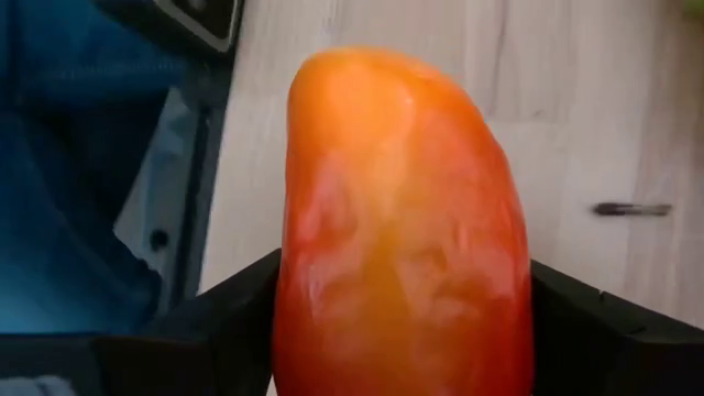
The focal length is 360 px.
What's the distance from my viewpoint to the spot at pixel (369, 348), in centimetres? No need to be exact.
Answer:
about 7 centimetres
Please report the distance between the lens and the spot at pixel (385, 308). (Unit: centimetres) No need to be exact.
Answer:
about 7 centimetres
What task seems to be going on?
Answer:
Picking up or holding an object
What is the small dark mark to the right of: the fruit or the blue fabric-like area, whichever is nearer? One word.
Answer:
Fruit
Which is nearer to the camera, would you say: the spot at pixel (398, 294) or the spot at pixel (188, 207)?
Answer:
the spot at pixel (398, 294)
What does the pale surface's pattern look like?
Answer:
It has a light wood-grain pattern with streaks.
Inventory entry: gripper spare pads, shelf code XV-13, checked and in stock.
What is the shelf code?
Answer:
The shelf code is XV-13.
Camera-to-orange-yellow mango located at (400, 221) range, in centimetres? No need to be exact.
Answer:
about 7 centimetres
